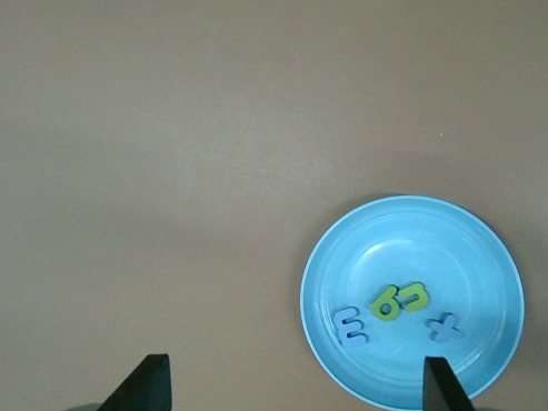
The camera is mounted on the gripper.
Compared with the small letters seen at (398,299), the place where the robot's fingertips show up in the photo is lower.
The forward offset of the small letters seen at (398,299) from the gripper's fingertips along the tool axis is 246mm.
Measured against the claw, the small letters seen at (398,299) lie right.
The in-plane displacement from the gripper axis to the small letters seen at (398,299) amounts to 81mm to the right and 37mm down.
